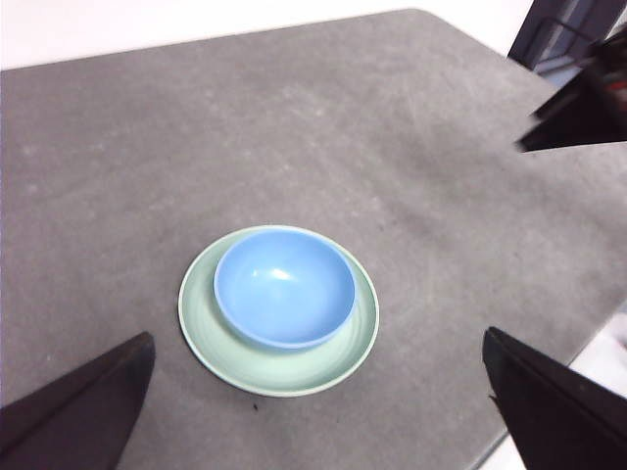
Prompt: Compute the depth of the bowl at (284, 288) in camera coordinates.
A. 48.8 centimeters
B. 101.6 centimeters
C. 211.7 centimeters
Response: A. 48.8 centimeters

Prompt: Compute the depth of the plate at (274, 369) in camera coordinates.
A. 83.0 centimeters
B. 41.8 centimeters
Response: B. 41.8 centimeters

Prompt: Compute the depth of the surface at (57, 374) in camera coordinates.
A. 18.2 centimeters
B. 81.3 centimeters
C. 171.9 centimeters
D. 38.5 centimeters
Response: D. 38.5 centimeters

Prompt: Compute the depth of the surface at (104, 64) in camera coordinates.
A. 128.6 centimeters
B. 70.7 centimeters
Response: B. 70.7 centimeters

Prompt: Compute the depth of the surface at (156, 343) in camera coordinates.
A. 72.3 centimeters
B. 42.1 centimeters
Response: B. 42.1 centimeters

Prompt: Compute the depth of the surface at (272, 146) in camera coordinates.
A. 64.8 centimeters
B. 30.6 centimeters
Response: A. 64.8 centimeters

